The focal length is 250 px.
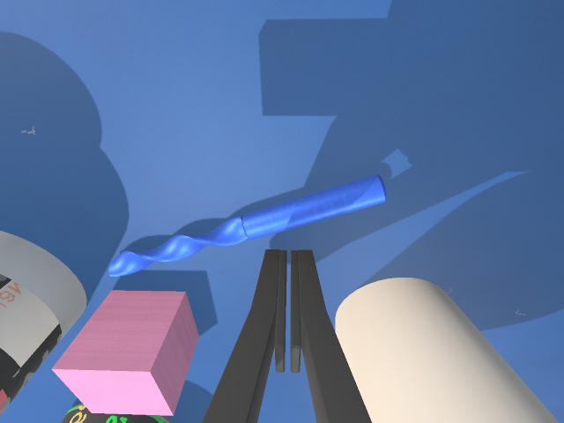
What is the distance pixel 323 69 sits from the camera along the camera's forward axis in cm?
6.5

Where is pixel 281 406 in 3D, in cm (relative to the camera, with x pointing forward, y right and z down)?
(16.5, 0.0, 12.7)

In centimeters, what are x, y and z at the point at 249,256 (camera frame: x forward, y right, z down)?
(9.8, -1.2, 1.7)

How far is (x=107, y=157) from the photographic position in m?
0.079

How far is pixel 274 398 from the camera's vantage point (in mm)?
159

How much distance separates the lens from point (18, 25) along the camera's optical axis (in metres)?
0.062

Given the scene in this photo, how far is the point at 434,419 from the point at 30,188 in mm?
135

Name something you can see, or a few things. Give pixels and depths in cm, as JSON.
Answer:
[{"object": "cube", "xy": [132, 353], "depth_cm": 8.7}]

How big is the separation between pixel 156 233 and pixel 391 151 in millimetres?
85

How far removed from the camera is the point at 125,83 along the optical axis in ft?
0.222

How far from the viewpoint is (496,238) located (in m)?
0.090

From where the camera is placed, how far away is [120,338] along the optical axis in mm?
92

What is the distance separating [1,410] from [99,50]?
0.116 m

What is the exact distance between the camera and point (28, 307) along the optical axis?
8.8 centimetres
